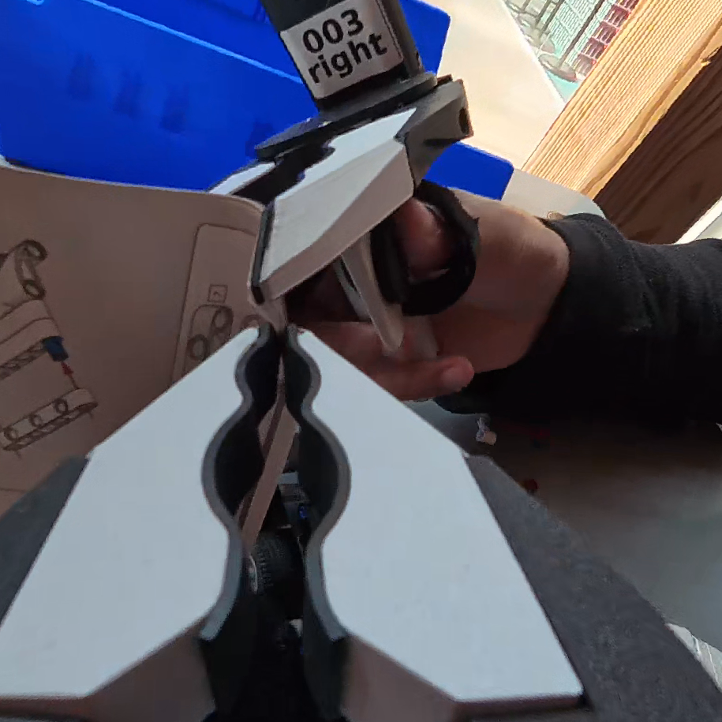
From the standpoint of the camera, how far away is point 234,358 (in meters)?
0.120

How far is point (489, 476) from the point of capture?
0.315 ft

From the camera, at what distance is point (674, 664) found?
7.0 centimetres

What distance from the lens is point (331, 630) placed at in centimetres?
7.0

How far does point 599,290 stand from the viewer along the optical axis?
33.7 centimetres

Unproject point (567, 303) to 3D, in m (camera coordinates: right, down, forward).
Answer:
(0.096, -0.026, 0.327)

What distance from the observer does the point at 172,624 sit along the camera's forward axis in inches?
2.64

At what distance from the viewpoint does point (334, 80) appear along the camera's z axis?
0.860 feet

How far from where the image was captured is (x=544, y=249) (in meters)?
0.302

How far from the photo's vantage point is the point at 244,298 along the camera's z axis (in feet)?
0.491
